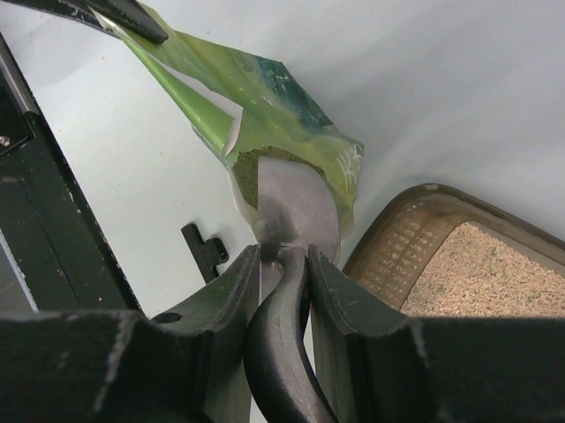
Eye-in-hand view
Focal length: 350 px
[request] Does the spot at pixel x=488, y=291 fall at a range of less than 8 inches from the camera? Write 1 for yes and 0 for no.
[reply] 0
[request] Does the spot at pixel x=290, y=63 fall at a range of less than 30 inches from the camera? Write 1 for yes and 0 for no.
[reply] 1
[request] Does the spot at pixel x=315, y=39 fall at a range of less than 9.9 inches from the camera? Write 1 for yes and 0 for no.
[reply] 0
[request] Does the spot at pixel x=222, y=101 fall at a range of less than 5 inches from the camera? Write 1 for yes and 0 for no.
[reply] 0
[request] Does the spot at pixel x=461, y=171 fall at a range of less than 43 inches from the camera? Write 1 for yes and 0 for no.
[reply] 1
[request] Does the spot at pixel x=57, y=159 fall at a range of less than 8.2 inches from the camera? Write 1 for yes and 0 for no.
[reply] 0
